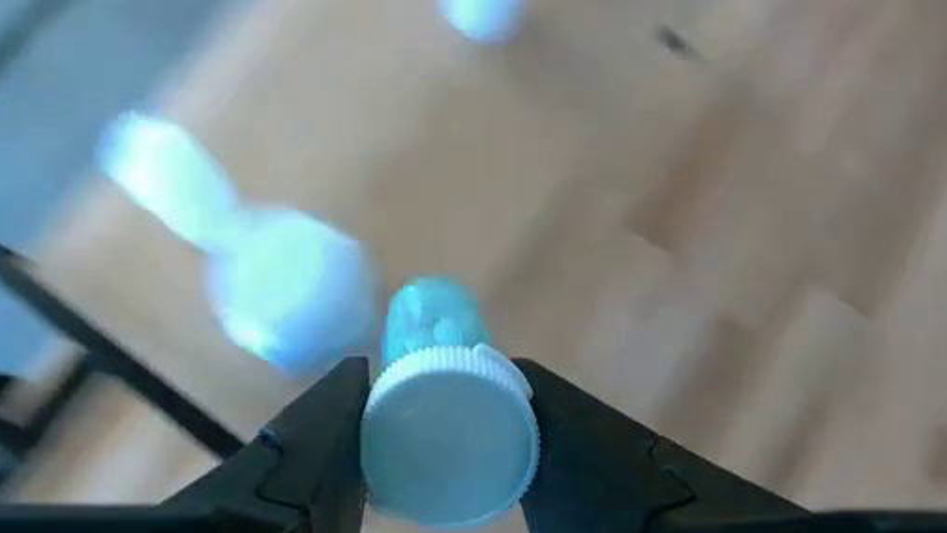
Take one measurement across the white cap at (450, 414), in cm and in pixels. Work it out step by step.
Real size ≈ 2.7 cm
Endpoints: (450, 348), (450, 528)
Size in the image = 528 − 348 = 180 px
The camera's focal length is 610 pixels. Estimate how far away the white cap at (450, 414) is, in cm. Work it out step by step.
Depth = focal length × real size ÷ size in the image = 610 × 2.7 ÷ 180 = 9.2 cm
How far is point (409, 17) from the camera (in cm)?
30.9
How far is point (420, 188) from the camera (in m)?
0.283
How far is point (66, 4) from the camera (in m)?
1.599
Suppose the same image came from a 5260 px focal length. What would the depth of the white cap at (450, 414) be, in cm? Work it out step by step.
Depth = focal length × real size ÷ size in the image = 5260 × 2.7 ÷ 180 = 78.9 cm
